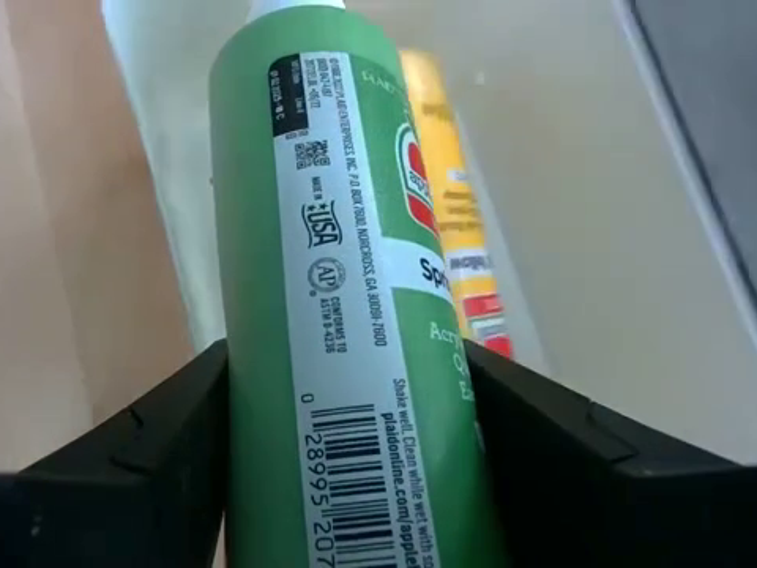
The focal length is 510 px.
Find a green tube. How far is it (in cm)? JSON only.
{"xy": [358, 478], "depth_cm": 7.5}
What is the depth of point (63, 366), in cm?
17.7
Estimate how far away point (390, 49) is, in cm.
11.4
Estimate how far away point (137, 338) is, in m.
0.184
